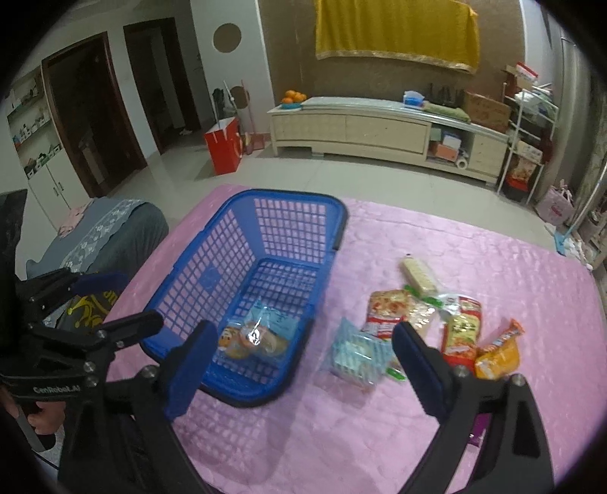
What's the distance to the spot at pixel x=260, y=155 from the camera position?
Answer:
about 170.8 cm
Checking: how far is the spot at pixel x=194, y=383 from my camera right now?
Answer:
about 7.7 cm
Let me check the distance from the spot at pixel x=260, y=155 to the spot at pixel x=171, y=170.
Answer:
about 96.5 cm
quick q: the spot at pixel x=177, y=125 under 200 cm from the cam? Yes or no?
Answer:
no
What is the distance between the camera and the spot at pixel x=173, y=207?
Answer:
about 139.7 cm
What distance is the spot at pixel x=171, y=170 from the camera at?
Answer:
about 188.9 cm
